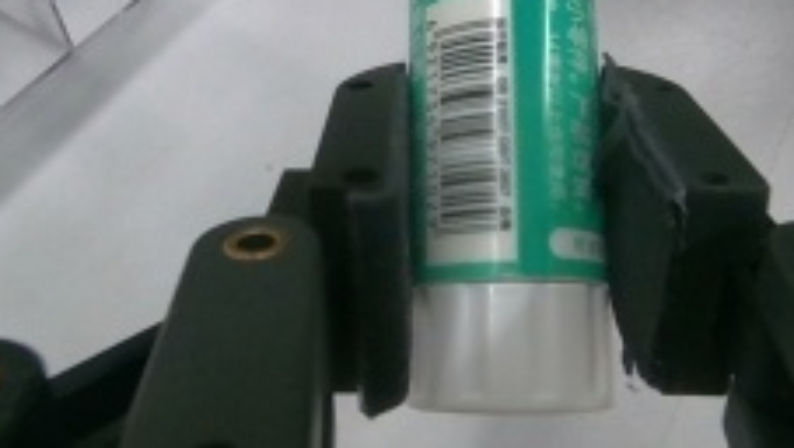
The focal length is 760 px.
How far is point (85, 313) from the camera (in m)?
0.188
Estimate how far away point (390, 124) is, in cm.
9.4
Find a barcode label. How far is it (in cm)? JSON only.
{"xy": [470, 61], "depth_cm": 9.8}
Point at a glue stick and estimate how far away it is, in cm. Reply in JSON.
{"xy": [508, 355], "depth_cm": 9.1}
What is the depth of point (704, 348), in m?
0.085
